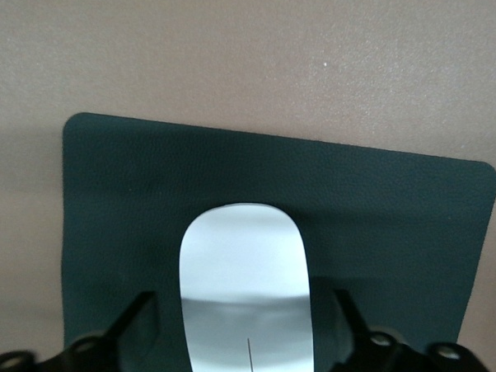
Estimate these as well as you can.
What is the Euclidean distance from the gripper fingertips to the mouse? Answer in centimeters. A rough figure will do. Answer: 3 centimeters
